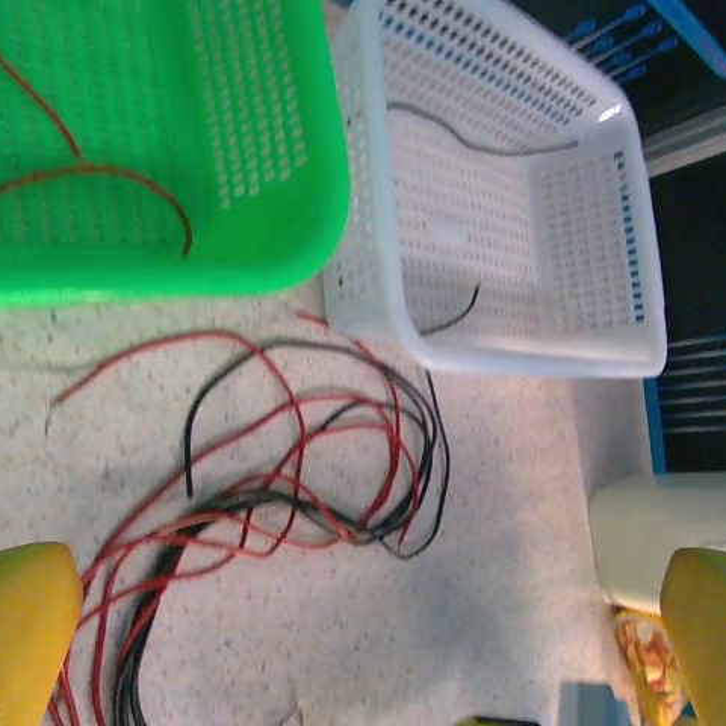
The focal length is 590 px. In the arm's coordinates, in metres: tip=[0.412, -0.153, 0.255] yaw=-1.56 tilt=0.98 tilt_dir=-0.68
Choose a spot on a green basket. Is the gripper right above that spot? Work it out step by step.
Green basket: at (254, 242)
Going straight down, the gripper lands at: (11, 520)
Error right in the image ≈ 0.084 m
Error up in the image ≈ 0.140 m
Image right, in the arm's axes = (cos(yaw), sin(yaw)) = (cos(-1.56), sin(-1.56)) = (0.011, -1.000)
Image up, in the arm's axes = (-sin(yaw), cos(yaw)) = (1.000, 0.011)
Move = error right · image right + error up · image up = 0.084 · (0.011, -1.000) + 0.140 · (1.000, 0.011) = (0.141, -0.082) m
New position = tip + move = (0.412, -0.153) + (0.141, -0.082) = (0.553, -0.235) m
Length of the move = √(0.141² + (-0.082)²) = 0.163 m
Lined up (within 0.02 m)? 0.163 ≥ 0.02, so no
